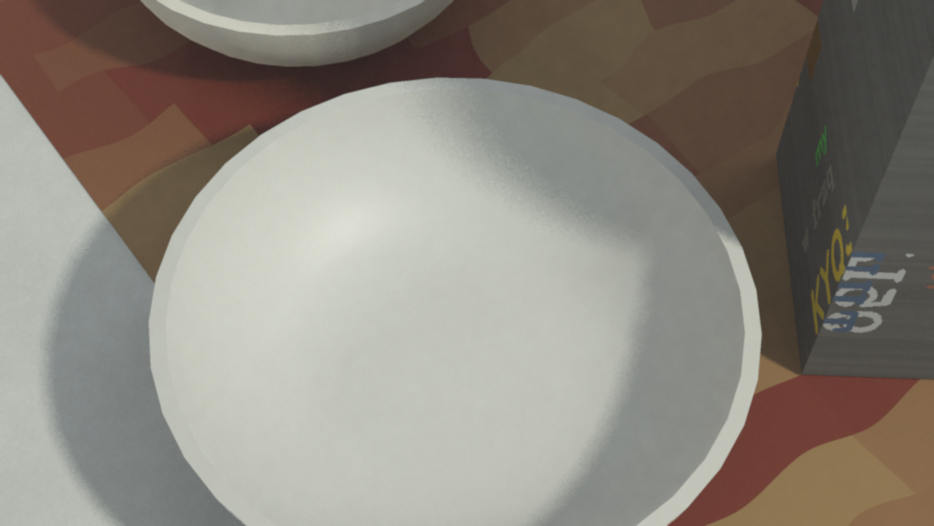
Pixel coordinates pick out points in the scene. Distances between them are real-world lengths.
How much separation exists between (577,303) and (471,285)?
0.073 ft

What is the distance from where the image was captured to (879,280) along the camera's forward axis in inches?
10.24

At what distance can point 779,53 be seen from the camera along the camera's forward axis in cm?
33.9

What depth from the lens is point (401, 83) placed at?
292 millimetres

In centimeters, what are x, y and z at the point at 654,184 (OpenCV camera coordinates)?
(3.7, -1.6, 28.5)

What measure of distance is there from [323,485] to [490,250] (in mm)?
63

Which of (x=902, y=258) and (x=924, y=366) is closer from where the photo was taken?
(x=902, y=258)

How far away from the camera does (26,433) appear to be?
0.279 meters

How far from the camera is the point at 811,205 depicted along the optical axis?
0.935 ft

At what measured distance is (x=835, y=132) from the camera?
0.268 meters

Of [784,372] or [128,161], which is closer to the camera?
[784,372]

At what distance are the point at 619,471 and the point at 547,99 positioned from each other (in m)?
0.076

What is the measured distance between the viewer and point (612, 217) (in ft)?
0.960

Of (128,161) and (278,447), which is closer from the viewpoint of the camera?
(278,447)

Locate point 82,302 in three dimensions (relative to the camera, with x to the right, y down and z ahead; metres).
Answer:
(-0.080, 0.008, 0.297)

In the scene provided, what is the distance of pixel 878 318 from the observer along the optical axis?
0.271 m

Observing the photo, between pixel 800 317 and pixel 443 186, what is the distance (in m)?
0.078

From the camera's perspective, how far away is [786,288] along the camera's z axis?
30.1 cm

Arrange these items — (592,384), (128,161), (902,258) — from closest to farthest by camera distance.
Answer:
(902,258) → (592,384) → (128,161)

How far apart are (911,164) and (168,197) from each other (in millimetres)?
159

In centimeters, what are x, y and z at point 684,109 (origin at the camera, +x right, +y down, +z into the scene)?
(5.0, -3.5, 32.9)

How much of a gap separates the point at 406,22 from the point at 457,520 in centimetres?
10.9

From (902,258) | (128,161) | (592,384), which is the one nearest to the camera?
(902,258)
